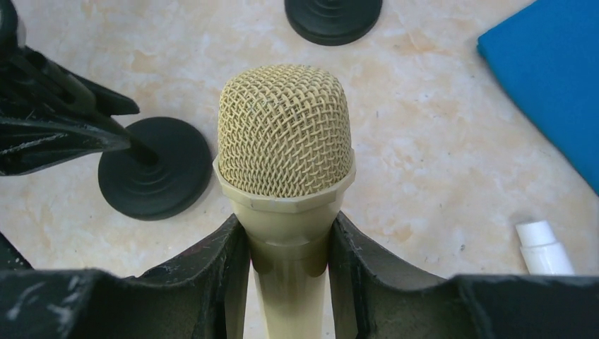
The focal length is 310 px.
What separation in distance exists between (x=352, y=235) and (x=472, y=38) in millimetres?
334

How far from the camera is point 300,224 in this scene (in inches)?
4.03

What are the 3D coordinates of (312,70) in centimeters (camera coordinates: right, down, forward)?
(0.4, -3.3, 9.9)

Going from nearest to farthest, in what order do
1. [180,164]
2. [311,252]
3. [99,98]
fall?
[311,252] → [99,98] → [180,164]

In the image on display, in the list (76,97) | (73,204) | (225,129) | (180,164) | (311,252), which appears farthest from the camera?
(73,204)

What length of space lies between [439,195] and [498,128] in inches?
3.75

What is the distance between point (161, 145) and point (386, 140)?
0.760ft

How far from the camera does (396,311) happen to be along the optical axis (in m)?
0.05

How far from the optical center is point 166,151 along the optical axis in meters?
0.31

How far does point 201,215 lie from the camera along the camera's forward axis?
1.043ft

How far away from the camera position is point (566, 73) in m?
0.29

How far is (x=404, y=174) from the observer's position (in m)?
0.31

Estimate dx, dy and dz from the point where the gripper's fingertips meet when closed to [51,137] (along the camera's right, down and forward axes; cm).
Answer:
(-15.3, -4.2, 4.2)

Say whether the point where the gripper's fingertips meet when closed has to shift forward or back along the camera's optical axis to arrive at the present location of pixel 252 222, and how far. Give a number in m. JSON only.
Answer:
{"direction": "back", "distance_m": 0.044}

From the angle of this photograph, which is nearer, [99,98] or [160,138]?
[99,98]

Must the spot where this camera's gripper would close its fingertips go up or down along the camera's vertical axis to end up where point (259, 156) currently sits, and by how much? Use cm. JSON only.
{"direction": "up", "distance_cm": 2.5}

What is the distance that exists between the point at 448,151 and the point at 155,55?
1.140 feet

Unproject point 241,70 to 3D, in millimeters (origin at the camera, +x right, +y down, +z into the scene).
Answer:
(-67, -115, 347)

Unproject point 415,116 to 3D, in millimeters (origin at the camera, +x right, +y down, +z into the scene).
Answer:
(122, -58, 321)

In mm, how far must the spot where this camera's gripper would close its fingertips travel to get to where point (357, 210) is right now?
171

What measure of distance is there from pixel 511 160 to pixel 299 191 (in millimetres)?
301

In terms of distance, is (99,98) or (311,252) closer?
(311,252)

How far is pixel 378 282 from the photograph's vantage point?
0.06 meters

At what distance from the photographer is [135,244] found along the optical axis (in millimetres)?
317

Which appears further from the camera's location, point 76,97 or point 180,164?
point 180,164

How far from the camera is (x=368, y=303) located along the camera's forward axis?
2.56 inches

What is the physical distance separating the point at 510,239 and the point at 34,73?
38.3 cm
